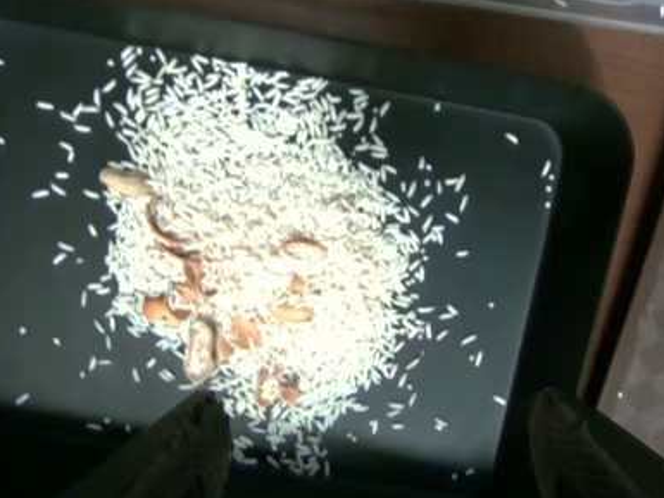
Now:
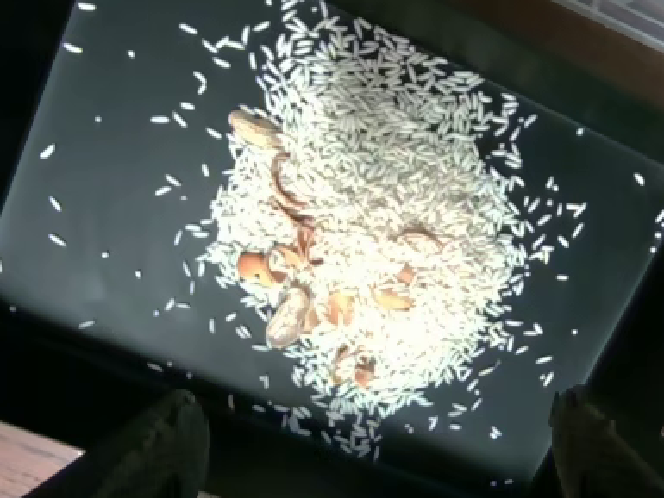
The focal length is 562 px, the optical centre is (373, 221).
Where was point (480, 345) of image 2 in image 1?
[398, 339]
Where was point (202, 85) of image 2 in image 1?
[70, 153]
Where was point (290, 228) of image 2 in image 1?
[181, 266]
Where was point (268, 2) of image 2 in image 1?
[109, 63]
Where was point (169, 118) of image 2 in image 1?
[48, 190]
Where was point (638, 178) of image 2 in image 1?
[511, 137]
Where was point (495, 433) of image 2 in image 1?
[441, 424]
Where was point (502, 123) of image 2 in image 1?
[358, 118]
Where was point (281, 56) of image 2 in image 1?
[134, 108]
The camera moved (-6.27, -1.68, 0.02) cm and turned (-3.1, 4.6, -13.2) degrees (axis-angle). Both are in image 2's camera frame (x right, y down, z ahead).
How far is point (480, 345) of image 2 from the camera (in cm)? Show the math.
Match in image 1: (398, 339)
Lens distortion: small
Corrected for the turn = (398, 339) rotated by (3.1, -4.6, 13.2) degrees = (329, 305)
Shift in x = 329 - 480 = -151 px
Pixels from centre = 329 - 373 = -44 px
Depth = (focal length × move right - pixels from centre × move ahead) / shift = (562 × (-6.27) - (-44) × 0.02) / (-151) = (-3523.74 - (-0.88)) / (-151) = -3522.86 / (-151) = 23.3 cm
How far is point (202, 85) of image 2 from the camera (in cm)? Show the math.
Match in image 1: (70, 153)
Lens distortion: small
Corrected for the turn = (70, 153) rotated by (3.1, -4.6, 13.2) degrees = (34, 41)
Shift in x = 34 - 202 = -168 px
Pixels from centre = 34 - 373 = -339 px
Depth = (focal length × move right - pixels from centre × move ahead) / shift = (562 × (-6.27) - (-339) × 0.02) / (-168) = (-3523.74 - (-6.78)) / (-168) = -3516.96 / (-168) = 20.9 cm
